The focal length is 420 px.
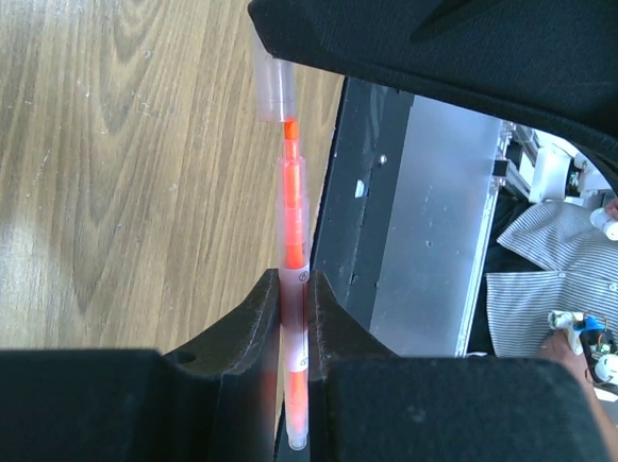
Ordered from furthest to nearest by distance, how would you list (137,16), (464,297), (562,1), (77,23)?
(464,297)
(137,16)
(77,23)
(562,1)

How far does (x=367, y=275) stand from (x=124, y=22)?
32.3cm

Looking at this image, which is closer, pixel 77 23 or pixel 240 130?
pixel 77 23

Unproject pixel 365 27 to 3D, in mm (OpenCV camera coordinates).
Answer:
(12, -43, 86)

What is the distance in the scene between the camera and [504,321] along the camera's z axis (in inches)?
37.74

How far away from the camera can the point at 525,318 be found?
937 mm

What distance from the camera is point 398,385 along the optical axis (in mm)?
32

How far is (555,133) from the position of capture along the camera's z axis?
82mm

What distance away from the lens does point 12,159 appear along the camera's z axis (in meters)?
0.174

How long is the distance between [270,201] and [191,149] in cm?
7.9

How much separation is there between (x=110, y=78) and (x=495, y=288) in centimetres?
95.4

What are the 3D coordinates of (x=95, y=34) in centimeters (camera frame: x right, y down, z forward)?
(-9.9, -9.1, 19.1)

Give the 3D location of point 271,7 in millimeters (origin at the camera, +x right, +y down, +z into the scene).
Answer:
(-8, -48, 89)

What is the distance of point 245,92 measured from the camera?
0.269 meters

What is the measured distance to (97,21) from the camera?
191mm

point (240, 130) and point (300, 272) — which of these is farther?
point (240, 130)

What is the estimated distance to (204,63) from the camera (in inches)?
9.47

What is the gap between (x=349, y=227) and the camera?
399mm

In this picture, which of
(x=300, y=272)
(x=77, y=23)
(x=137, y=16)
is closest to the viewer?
(x=300, y=272)

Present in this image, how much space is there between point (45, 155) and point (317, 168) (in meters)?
0.205

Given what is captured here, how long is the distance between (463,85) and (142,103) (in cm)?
17.8

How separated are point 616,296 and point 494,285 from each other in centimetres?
23.5

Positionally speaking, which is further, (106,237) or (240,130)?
(240,130)
